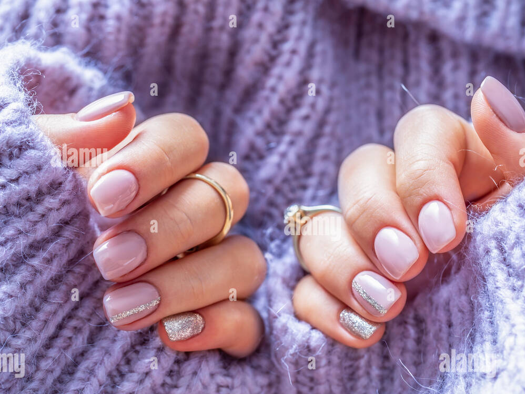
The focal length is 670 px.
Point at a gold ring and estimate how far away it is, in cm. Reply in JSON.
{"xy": [227, 211], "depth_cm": 18.3}
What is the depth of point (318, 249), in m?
0.185
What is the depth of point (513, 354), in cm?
15.6
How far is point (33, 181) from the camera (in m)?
0.167
